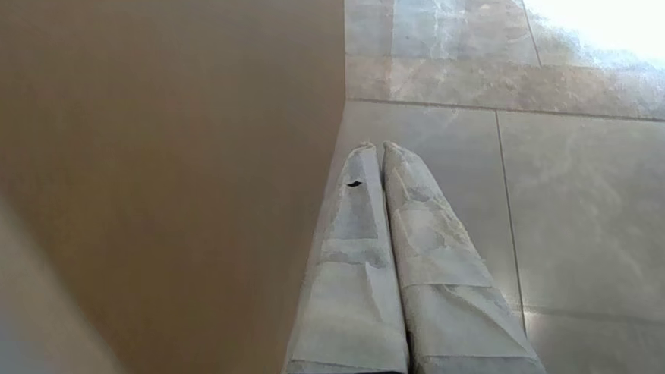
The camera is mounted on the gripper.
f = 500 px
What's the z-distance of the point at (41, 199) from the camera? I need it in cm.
22.6 cm

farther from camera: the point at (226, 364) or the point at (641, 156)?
the point at (641, 156)

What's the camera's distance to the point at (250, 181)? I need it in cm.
54.3 cm

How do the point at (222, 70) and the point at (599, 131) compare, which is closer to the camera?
the point at (222, 70)

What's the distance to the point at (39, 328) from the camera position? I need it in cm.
27.4 cm

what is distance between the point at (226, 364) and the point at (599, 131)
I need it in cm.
110.4 cm

